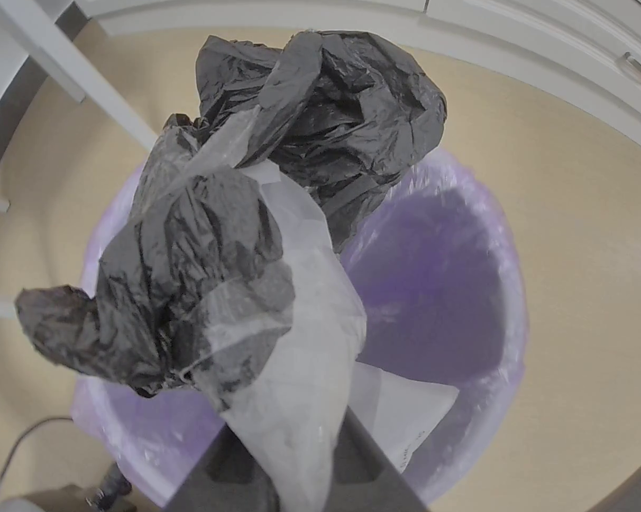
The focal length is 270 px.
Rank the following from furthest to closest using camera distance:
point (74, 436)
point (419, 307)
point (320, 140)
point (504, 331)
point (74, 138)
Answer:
point (74, 138), point (74, 436), point (419, 307), point (504, 331), point (320, 140)

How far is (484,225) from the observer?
123 mm

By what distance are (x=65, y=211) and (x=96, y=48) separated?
51.2 centimetres

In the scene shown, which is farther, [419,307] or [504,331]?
[419,307]

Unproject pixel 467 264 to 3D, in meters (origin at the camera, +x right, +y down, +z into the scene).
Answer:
(0.077, 0.005, 0.136)

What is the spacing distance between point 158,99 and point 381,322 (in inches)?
21.49

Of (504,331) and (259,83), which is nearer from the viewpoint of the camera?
(259,83)

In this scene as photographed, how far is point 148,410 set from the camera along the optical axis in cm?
12.8

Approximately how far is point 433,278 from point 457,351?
44mm

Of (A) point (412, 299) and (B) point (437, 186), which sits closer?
(B) point (437, 186)

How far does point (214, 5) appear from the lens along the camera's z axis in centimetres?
39.1

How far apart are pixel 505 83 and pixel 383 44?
534 millimetres

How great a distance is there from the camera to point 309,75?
6.5 centimetres

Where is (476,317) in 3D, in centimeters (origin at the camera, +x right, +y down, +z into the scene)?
(8.0, 3.2, 13.1)

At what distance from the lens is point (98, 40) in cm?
47.9

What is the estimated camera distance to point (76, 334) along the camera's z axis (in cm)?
4.6

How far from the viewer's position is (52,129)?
427mm

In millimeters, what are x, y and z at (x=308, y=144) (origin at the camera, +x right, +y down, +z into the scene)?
(-3, -31, 73)

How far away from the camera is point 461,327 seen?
0.456ft

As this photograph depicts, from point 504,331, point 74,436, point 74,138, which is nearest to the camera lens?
point 504,331

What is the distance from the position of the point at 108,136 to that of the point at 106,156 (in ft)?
0.163

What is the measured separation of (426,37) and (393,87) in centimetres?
49.1

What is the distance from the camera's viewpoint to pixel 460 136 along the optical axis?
39.1 centimetres
